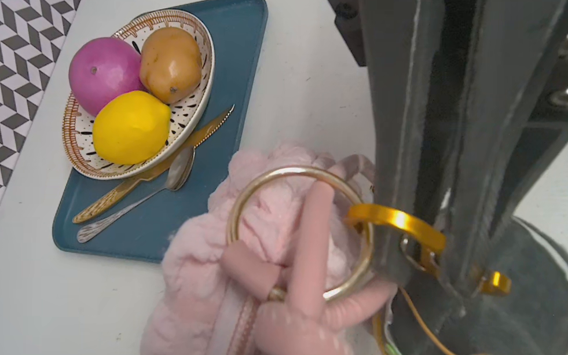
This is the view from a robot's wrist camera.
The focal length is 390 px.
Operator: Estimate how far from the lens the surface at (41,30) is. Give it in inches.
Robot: Roughly 20.8 in.
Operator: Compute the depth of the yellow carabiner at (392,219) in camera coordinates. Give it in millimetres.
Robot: Looks like 98 mm.
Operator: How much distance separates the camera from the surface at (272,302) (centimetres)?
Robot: Somewhere near 8.3 cm.
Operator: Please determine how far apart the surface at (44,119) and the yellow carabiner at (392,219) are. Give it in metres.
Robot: Estimated: 0.538 m.
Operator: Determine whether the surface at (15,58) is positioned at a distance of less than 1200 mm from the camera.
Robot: yes
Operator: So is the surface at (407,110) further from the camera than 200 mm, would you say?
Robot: no
